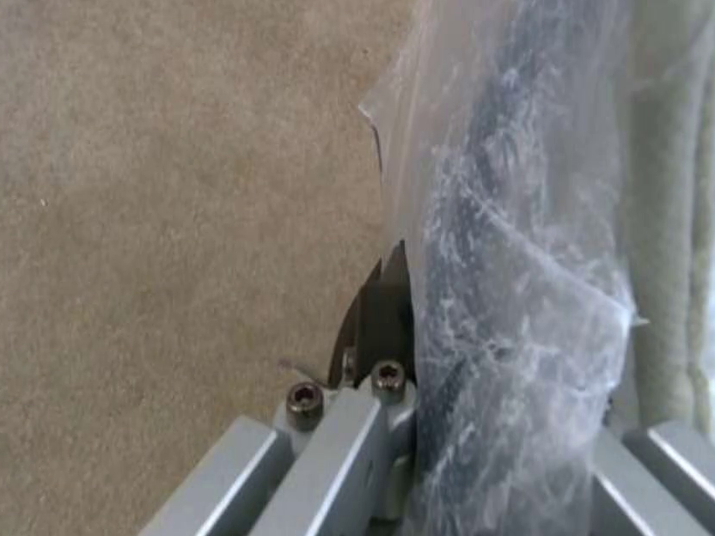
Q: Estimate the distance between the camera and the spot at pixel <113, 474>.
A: 34.9 cm
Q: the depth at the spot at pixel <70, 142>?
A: 44.7 cm
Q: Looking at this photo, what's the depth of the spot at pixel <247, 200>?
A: 45.9 cm
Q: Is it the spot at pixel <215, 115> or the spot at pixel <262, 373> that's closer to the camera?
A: the spot at pixel <262, 373>
